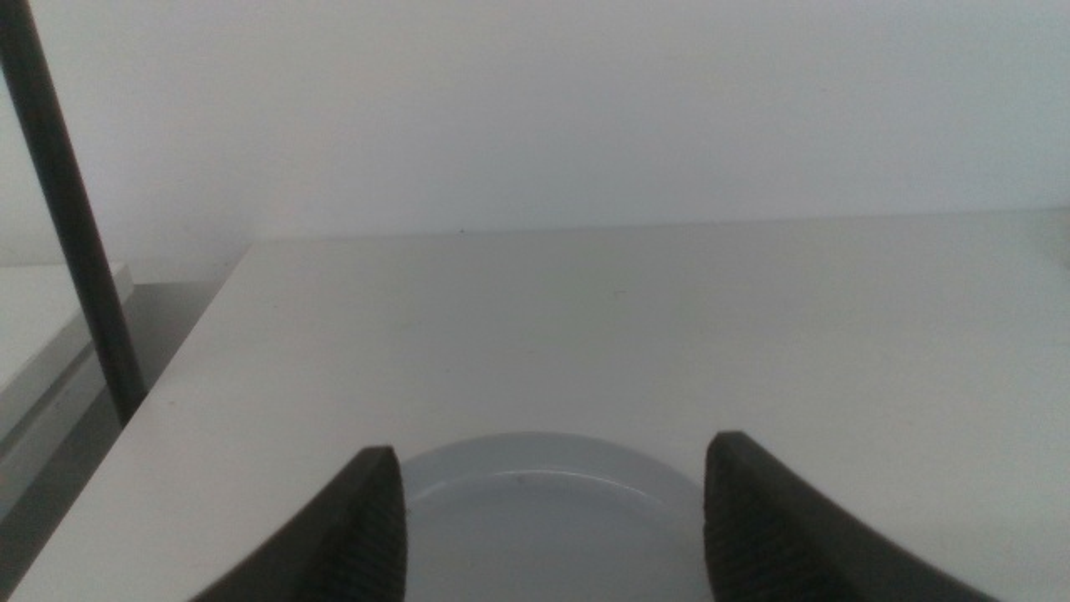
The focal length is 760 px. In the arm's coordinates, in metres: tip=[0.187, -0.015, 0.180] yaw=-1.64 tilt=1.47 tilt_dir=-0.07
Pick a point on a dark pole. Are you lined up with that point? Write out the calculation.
Dark pole: at (76, 218)
Where the gripper would land if it went straight down: below the picture
Error right in the picture: about -0.241 m
Error up in the picture: about 0.284 m
Picture right, in the arm's axes = (cos(yaw), sin(yaw)) = (cos(-1.64), sin(-1.64)) = (-0.069, -0.998)
Picture up, in the arm's axes = (-sin(yaw), cos(yaw)) = (0.998, -0.069)
Move = error right * picture right + error up * picture up = -0.241 * (-0.069, -0.998) + 0.284 * (0.998, -0.069) = (0.300, 0.221) m
Target = tip + move = (0.187, -0.015) + (0.300, 0.221) = (0.487, 0.206) m
Length of the move = sqrt(0.300^2 + 0.221^2) = 0.373 m
Lined up (within 0.02 m)? 0.373 >= 0.02, so no
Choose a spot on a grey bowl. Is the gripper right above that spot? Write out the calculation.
Grey bowl: at (535, 500)
Where the gripper would land if it went straight down: below the picture
Error right in the picture: about 0.000 m
Error up in the picture: about 0.183 m
Picture right, in the arm's axes = (cos(yaw), sin(yaw)) = (cos(-1.64), sin(-1.64)) = (-0.069, -0.998)
Picture up, in the arm's axes = (-sin(yaw), cos(yaw)) = (0.998, -0.069)
Move = error right * picture right + error up * picture up = 0.000 * (-0.069, -0.998) + 0.183 * (0.998, -0.069) = (0.183, -0.013) m
Target = tip + move = (0.187, -0.015) + (0.183, -0.013) = (0.370, -0.028) m
Length of the move = sqrt(0.183^2 + (-0.013)^2) = 0.183 m
Lined up (within 0.02 m)? 0.183 >= 0.02, so no
